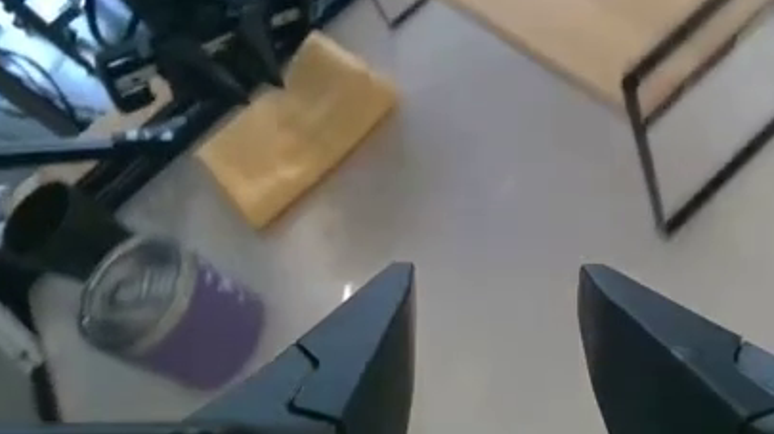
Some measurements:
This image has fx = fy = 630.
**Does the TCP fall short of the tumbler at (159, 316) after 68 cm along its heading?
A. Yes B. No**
B.

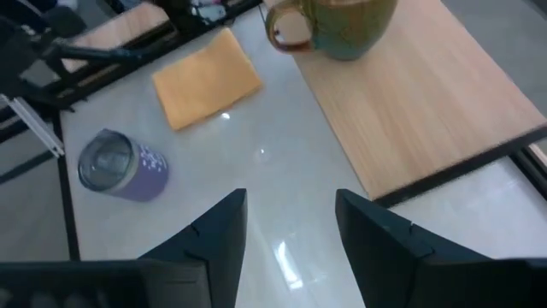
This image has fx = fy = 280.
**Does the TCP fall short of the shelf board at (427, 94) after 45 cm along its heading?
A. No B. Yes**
A.

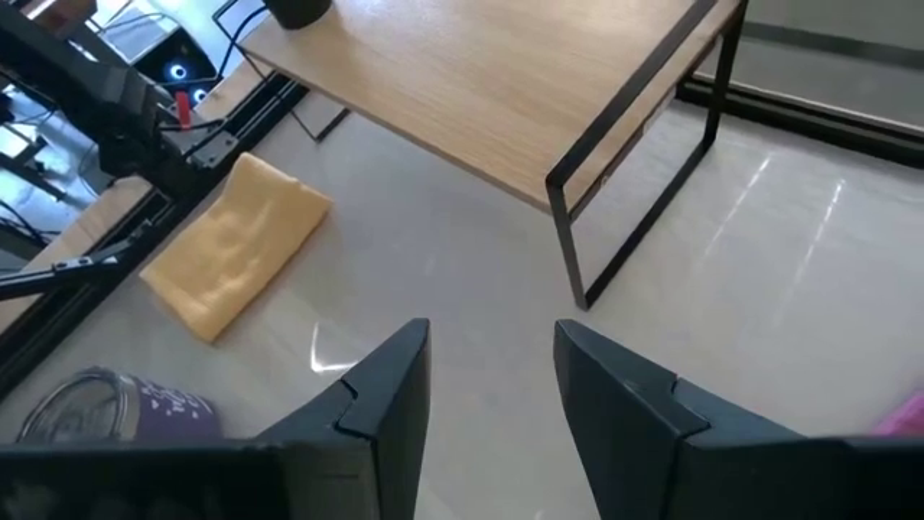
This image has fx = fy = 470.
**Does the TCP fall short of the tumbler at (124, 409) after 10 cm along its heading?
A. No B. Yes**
B.

